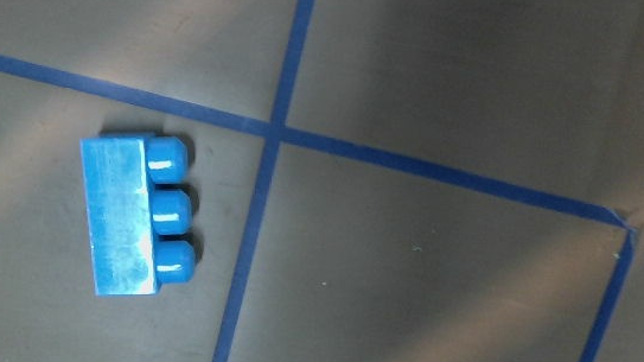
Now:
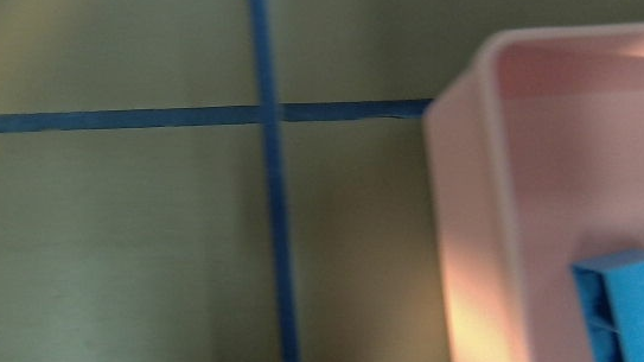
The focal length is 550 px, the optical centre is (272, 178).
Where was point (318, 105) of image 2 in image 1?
out of view
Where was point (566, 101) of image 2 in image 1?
out of view
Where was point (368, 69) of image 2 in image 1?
out of view
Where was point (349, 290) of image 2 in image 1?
out of view
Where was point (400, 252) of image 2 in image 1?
out of view
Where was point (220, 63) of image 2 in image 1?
out of view
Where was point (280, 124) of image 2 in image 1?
out of view
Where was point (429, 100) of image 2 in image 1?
out of view
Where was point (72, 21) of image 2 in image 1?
out of view
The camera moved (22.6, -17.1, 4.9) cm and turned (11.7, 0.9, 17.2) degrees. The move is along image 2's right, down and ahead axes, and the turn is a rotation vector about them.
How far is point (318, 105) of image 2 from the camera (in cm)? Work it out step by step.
In image 1: out of view, so can't triangulate
Depth: about 30.7 cm
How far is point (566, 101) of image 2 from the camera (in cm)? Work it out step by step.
In image 1: out of view, so can't triangulate
Depth: about 30.7 cm
